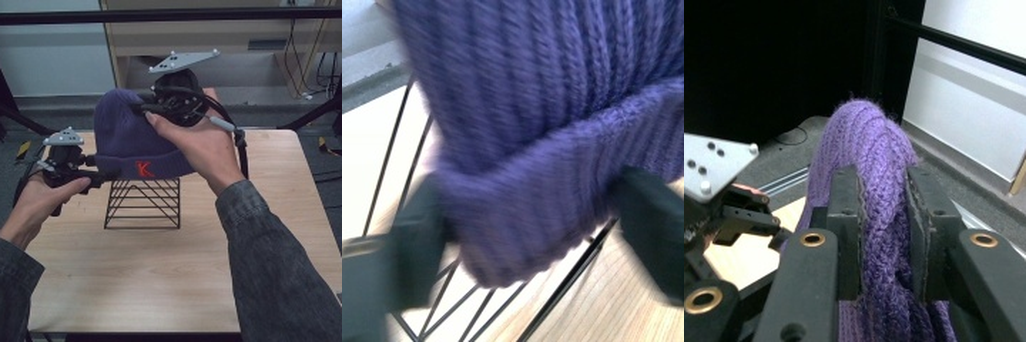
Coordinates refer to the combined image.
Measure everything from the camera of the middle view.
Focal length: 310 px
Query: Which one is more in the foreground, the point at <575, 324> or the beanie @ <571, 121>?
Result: the beanie @ <571, 121>
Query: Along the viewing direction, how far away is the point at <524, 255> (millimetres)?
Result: approx. 114 millimetres
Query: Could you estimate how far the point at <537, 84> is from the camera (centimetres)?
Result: approx. 8 centimetres
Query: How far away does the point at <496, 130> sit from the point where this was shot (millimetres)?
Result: approx. 89 millimetres
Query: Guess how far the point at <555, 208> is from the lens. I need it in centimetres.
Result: approx. 11 centimetres
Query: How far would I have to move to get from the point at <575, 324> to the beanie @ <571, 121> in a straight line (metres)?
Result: approx. 0.24 metres
